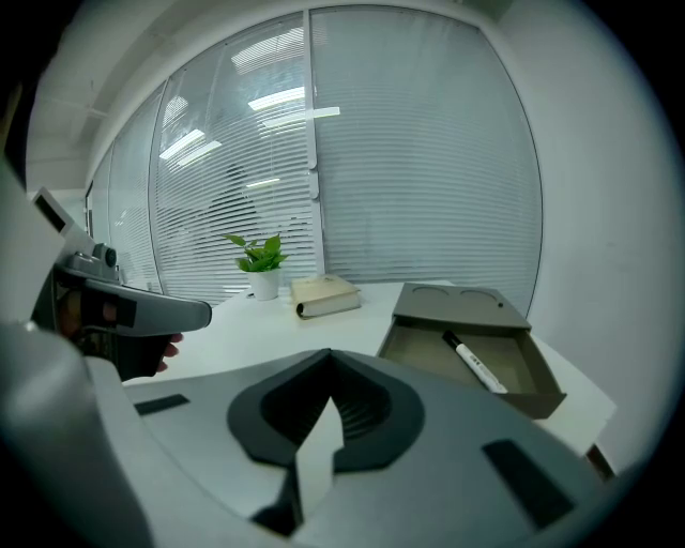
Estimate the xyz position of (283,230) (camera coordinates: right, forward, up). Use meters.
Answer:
(-0.212, 0.582, 0.162)

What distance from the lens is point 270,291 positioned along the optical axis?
48.2cm

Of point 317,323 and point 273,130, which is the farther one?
point 273,130

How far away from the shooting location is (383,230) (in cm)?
55.8

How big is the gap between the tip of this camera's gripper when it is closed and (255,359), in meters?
0.21

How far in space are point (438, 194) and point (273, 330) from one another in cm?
67.7

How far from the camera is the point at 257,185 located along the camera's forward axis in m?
0.55

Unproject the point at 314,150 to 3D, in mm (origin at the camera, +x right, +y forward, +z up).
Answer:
(-88, 482, 432)

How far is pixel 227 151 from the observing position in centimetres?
50.9

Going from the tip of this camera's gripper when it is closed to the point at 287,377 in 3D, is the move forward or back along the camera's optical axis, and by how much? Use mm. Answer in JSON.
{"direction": "back", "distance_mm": 38}

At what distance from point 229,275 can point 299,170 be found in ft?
1.75

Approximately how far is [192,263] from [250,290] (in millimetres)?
422

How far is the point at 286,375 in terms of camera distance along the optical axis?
0.07m

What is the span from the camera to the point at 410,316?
0.26 metres

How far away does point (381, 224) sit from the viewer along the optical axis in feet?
1.81

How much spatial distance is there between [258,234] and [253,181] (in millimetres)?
216

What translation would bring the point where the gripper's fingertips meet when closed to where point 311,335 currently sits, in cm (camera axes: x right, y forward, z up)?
(-4.6, 19.5, -6.8)

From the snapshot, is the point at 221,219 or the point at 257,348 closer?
the point at 257,348

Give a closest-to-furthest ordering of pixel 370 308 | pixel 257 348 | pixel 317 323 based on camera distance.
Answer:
pixel 257 348
pixel 317 323
pixel 370 308

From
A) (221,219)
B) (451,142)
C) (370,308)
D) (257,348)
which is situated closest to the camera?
(257,348)

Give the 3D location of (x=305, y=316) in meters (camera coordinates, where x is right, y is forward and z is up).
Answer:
(-0.078, 0.362, -0.099)

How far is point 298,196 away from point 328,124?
30.0cm

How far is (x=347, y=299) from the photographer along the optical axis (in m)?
0.39

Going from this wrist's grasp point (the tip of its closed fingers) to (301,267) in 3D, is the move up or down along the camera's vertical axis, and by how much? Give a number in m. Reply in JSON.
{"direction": "up", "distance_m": 0.078}

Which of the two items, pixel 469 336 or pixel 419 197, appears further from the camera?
pixel 419 197

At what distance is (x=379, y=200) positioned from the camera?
0.53 m

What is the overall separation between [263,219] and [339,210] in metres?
0.30
